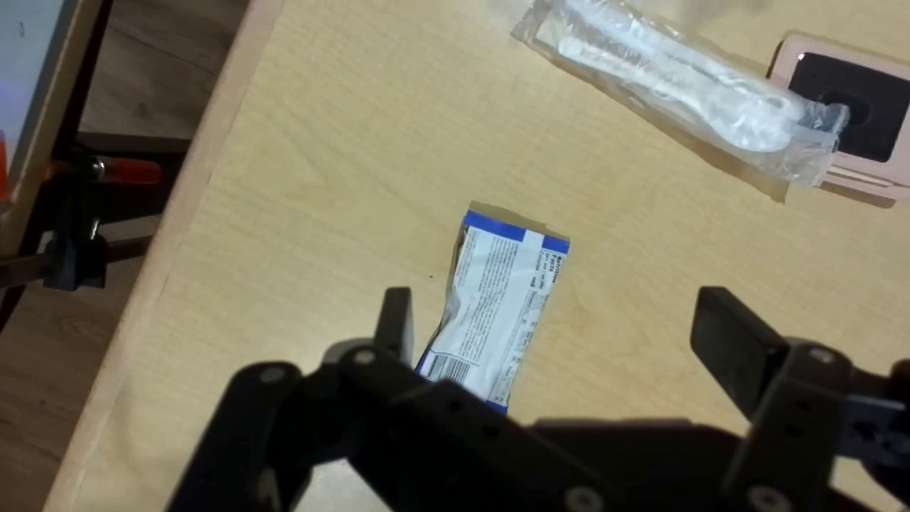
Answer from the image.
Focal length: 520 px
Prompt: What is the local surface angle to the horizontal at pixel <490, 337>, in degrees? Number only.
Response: 3

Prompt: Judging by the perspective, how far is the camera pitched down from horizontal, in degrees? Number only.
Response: 81

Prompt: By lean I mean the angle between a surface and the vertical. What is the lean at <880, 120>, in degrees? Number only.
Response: 87

